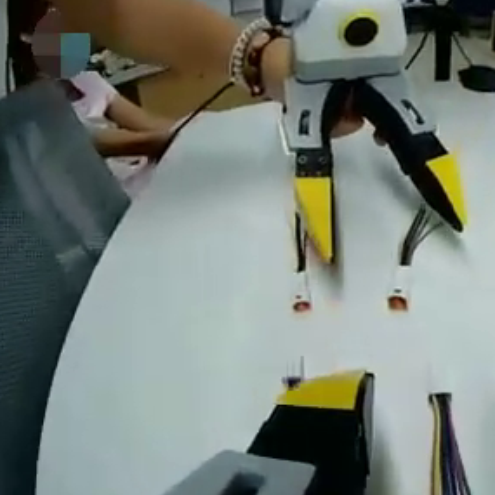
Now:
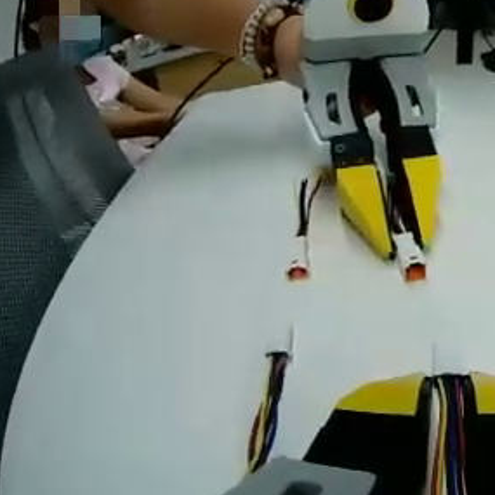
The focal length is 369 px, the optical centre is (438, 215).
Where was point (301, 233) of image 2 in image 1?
[300, 268]
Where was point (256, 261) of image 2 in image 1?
[262, 296]
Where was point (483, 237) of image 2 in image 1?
[462, 267]
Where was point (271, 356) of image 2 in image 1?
[287, 382]
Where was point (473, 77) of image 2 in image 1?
[452, 94]
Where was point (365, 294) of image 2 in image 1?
[362, 324]
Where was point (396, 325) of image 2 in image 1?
[391, 351]
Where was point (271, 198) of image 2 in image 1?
[269, 233]
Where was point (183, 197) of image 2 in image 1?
[184, 231]
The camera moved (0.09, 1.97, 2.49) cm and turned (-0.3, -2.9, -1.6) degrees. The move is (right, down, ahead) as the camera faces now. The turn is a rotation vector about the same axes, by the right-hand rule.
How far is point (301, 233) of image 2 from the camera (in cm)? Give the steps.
In image 1: (300, 268)
Lens distortion: too large to triangulate
Depth ≈ 19.5 cm
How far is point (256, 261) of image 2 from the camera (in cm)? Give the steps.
In image 1: (262, 296)
Lens distortion: too large to triangulate
Depth ≈ 17.6 cm
